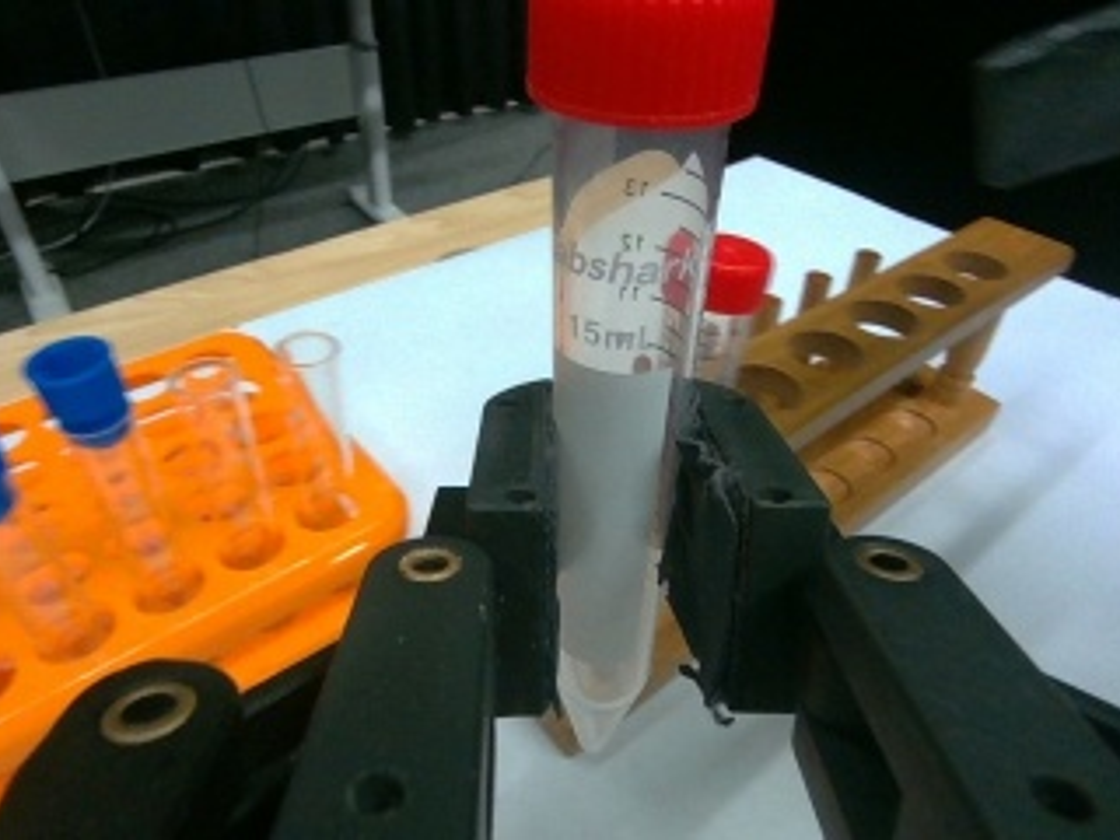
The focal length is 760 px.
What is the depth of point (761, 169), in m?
0.549
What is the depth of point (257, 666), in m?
0.208
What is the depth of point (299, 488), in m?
0.222
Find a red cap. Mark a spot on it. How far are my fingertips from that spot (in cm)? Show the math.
Where the fingertips would meet: pixel (607, 472), depth ≈ 11.4 cm
Red cap: pixel (638, 61), depth ≈ 5.4 cm
Forward = object depth - fingertip depth = 5.4 - 11.4 = -6.0 cm
Right of the fingertips ≈ -0.3 cm
Down from the fingertips ≈ -3.3 cm
Distance = √(forward² + right² + down²) = √((-6.0)² + (-0.3)² + (-3.3)²) = 6.9 cm
